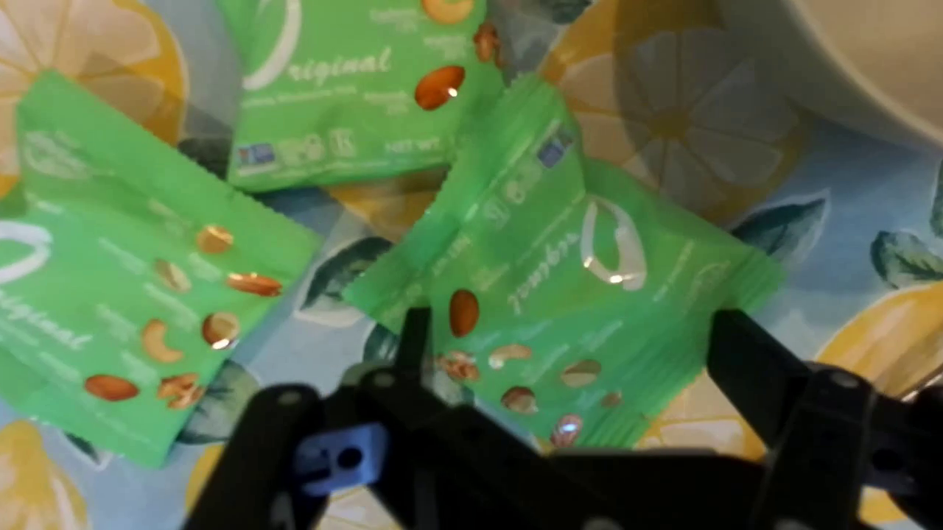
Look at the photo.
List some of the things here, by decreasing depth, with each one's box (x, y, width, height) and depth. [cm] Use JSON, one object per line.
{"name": "white bowl", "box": [718, 0, 225, 152], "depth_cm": 15.1}
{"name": "green snack packet", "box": [0, 71, 318, 396], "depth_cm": 15.0}
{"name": "green snack packet", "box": [345, 76, 436, 371], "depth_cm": 15.0}
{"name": "green snack packet", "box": [217, 0, 286, 191], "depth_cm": 14.2}

